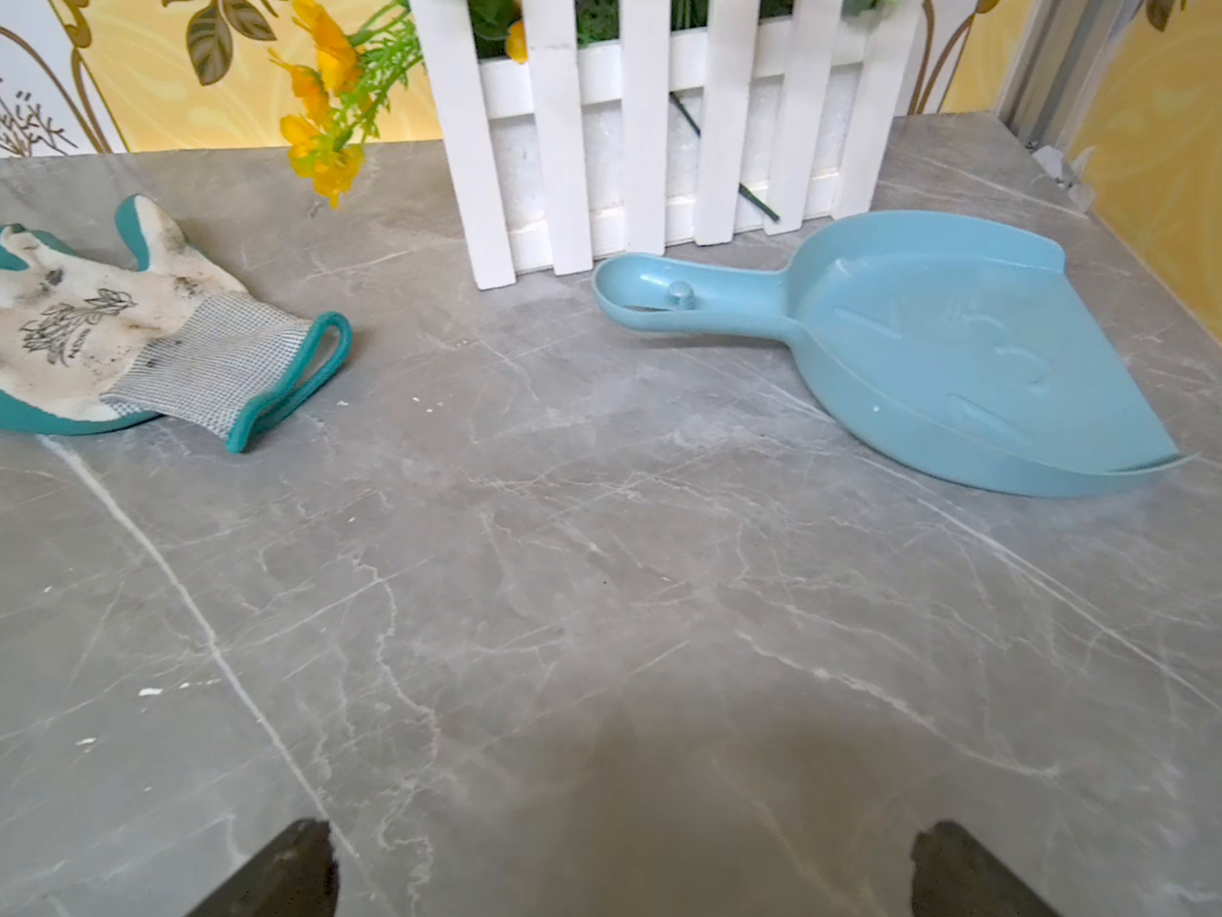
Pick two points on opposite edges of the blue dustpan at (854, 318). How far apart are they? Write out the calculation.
True span ≈ 20.5 cm
Edge pixels: (623, 255), (1146, 399)
Apparent span = √((1146 − 623)² + (399 − 255)²) = 542 px
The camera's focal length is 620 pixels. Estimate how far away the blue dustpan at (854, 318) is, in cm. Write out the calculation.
Depth = focal length × true span ÷ apparent span = 620 × 20.5 ÷ 542 = 23.5 cm
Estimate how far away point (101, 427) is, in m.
0.239
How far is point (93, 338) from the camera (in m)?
0.253
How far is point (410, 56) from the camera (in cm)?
23.5
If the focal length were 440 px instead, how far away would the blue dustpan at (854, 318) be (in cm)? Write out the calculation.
Depth = focal length × true span ÷ apparent span = 440 × 20.5 ÷ 542 = 16.6 cm
